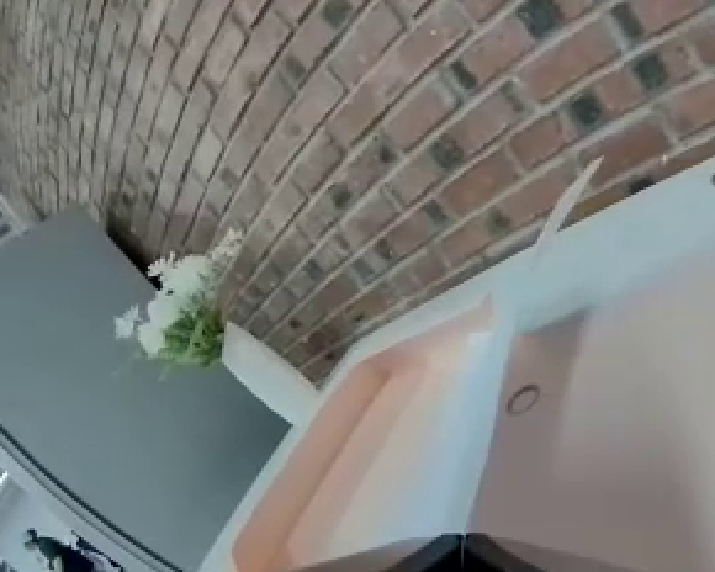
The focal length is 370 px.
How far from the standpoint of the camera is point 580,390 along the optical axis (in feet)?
0.652

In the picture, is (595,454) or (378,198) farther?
(378,198)

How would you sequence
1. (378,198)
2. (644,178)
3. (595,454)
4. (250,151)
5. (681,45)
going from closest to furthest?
(595,454) < (681,45) < (644,178) < (378,198) < (250,151)

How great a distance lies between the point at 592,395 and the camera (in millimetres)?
187

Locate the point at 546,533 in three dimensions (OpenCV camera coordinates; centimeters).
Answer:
(8.6, 11.9, 13.8)

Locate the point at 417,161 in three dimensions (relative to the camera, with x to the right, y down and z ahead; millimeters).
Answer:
(78, -174, 518)

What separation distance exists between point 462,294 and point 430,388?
213mm

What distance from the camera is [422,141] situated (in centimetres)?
49.8

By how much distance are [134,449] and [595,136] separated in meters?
1.024

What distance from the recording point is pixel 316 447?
14.16 inches

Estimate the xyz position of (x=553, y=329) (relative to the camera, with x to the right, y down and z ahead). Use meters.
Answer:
(0.160, 0.032, 0.279)

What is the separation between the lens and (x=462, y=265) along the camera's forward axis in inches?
22.39

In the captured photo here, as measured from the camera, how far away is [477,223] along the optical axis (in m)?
0.518

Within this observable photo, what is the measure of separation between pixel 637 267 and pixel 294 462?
360 millimetres

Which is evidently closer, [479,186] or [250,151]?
[479,186]

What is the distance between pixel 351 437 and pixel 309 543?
0.115 metres

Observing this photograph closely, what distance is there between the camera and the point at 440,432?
0.949 feet

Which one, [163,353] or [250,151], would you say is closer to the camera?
[163,353]

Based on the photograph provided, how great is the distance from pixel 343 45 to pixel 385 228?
26.8cm

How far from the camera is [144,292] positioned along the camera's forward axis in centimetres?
97.4

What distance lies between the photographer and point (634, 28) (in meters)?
0.293

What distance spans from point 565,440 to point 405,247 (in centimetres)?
45.8

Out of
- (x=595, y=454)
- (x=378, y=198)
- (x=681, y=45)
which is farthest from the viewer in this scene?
(x=378, y=198)
